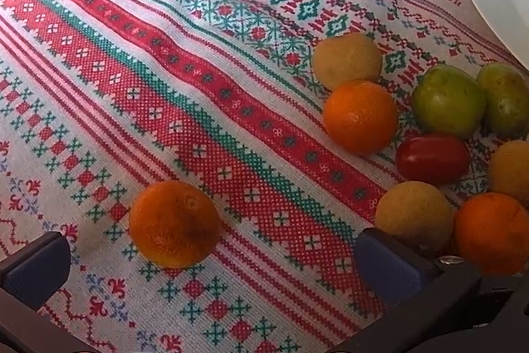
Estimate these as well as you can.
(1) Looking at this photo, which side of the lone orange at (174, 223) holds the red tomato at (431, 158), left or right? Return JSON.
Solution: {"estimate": "right"}
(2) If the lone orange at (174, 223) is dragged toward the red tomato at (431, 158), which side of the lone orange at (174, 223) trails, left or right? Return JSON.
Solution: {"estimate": "left"}
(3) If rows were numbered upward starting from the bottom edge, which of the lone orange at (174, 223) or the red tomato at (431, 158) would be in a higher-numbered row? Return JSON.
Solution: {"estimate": "the red tomato"}
